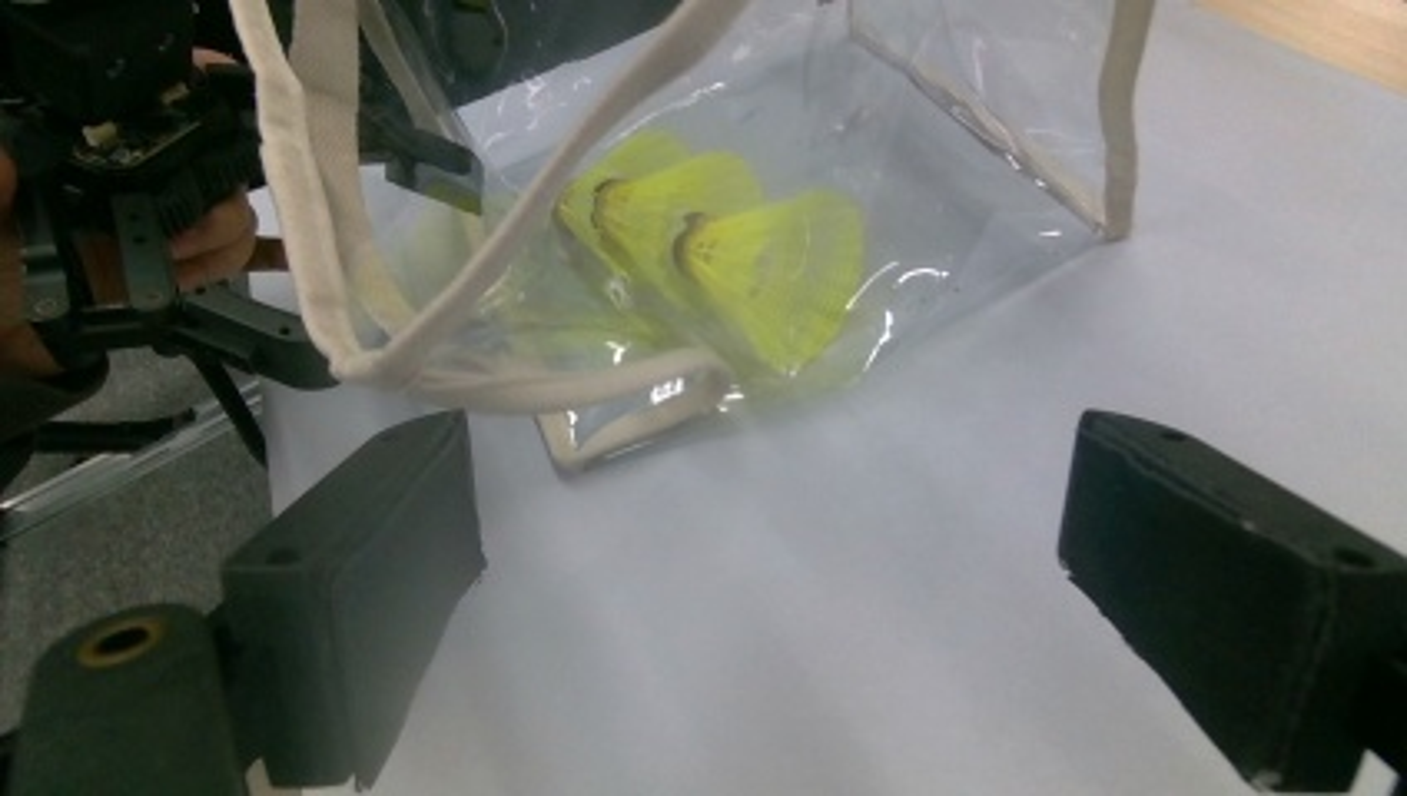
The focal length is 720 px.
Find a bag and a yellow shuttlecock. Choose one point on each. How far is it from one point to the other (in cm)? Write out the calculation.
Bag: pixel (890, 104), depth: about 36.4 cm
Yellow shuttlecock: pixel (768, 257), depth: about 26.9 cm
Gap in the image plane: about 12.0 cm
Depth gap = 36.4 - 26.9 = 9.5 cm
Total distance = sqrt(gap in the image plane^2 + depth gap^2) = sqrt(12.0^2 + 9.5^2) = 15.3 cm
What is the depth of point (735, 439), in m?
0.268
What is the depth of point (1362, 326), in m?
0.247
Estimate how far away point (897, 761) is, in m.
0.198
